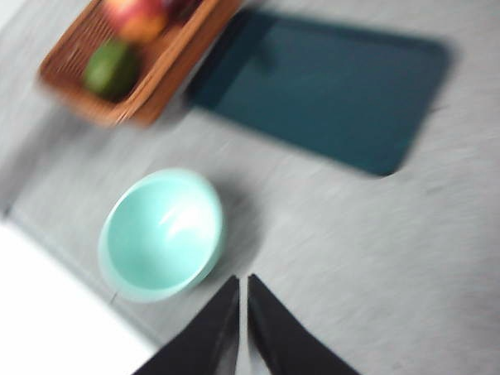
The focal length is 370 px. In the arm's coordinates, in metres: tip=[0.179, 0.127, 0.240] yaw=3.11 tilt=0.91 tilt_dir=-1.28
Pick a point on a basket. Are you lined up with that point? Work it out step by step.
Basket: pixel (173, 53)
Where the gripper would land if it went straight down: (340, 350)
Error right in the picture: about -0.134 m
Error up in the picture: about 0.296 m
Picture right, in the arm's axes = (cos(yaw), sin(yaw)) = (cos(3.11), sin(3.11)) = (-1.000, 0.032)
Picture up, in the arm's axes = (-sin(yaw), cos(yaw)) = (-0.032, -1.000)
Move = error right * picture right + error up * picture up = -0.134 * (-1.000, 0.032) + 0.296 * (-0.032, -1.000) = (0.125, -0.300) m
Goal = tip + move = (0.179, 0.127) + (0.125, -0.300) = (0.304, -0.173) m
Distance to move = sqrt(0.125^2 + (-0.300)^2) = 0.325 m
Lined up (within 0.02 m)? 0.325 >= 0.02, so no
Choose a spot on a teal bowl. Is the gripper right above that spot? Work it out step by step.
Teal bowl: pixel (162, 233)
Where the gripper would land if it went straight down: (340, 350)
Error right in the picture: about -0.172 m
Error up in the picture: about 0.117 m
Picture right, in the arm's axes = (cos(yaw), sin(yaw)) = (cos(3.11), sin(3.11)) = (-1.000, 0.032)
Picture up, in the arm's axes = (-sin(yaw), cos(yaw)) = (-0.032, -1.000)
Move = error right * picture right + error up * picture up = -0.172 * (-1.000, 0.032) + 0.117 * (-0.032, -1.000) = (0.168, -0.123) m
Goal = tip + move = (0.179, 0.127) + (0.168, -0.123) = (0.347, 0.004) m
Distance to move = sqrt(0.168^2 + (-0.123)^2) = 0.208 m
Lined up (within 0.02 m)? 0.208 >= 0.02, so no
